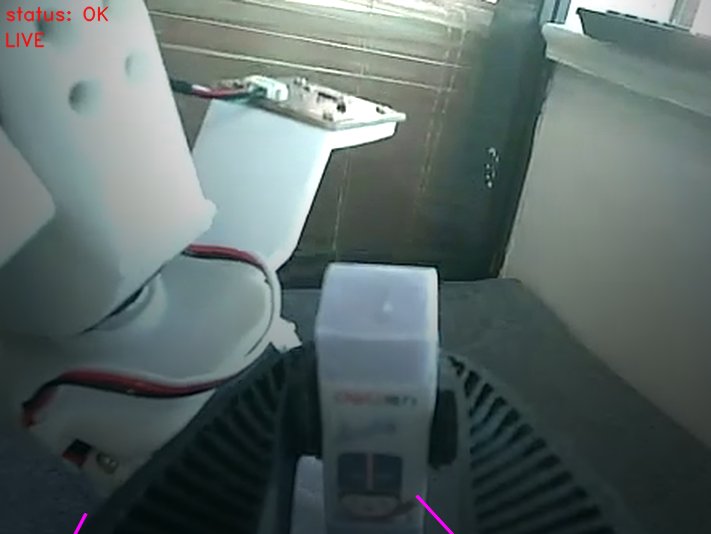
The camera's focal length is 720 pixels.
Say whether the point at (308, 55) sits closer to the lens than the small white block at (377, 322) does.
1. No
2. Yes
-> 1
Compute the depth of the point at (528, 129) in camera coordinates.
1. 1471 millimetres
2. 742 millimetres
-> 2
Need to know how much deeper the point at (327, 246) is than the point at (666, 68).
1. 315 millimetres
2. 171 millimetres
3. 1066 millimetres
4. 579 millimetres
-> 2
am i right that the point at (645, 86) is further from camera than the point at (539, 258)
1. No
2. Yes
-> 1
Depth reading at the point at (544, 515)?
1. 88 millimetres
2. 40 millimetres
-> 1
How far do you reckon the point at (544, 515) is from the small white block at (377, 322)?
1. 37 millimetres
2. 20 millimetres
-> 1
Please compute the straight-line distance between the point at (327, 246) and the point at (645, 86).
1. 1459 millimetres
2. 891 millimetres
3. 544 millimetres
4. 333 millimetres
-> 4
